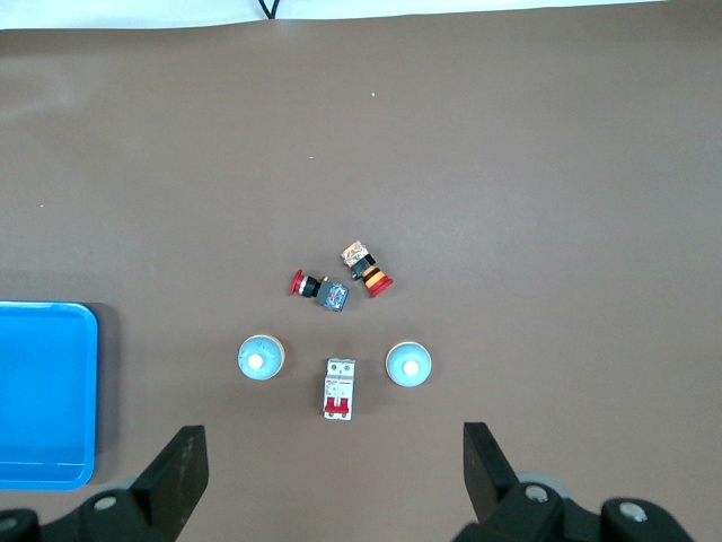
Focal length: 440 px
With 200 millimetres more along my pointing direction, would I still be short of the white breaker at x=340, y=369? yes
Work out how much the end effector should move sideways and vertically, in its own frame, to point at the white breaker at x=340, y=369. 17 millimetres left; 119 millimetres down
